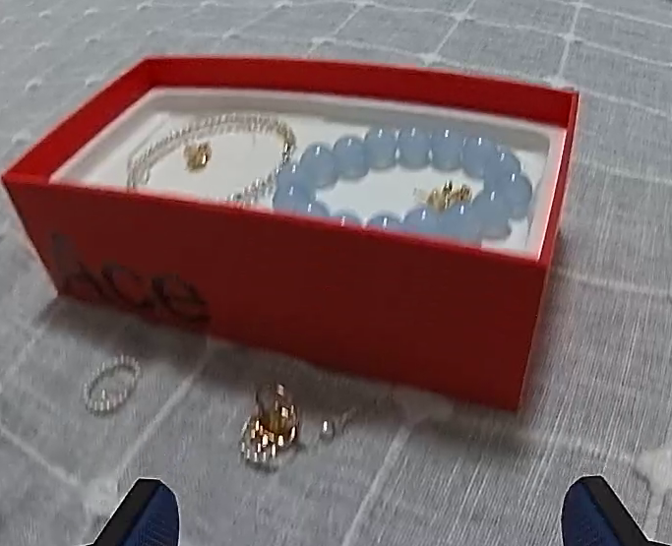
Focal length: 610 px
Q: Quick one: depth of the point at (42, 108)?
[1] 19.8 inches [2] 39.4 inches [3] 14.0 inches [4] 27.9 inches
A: [3]
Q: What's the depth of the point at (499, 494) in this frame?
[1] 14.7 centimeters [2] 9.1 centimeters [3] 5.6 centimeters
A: [1]
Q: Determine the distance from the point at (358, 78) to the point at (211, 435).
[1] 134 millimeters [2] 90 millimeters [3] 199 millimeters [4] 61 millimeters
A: [1]
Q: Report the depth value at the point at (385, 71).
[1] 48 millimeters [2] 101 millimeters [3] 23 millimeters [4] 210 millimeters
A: [4]
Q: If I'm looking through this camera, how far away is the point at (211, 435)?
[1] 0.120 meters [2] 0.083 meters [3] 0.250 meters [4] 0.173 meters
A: [4]
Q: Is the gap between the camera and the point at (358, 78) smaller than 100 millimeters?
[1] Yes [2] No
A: [2]
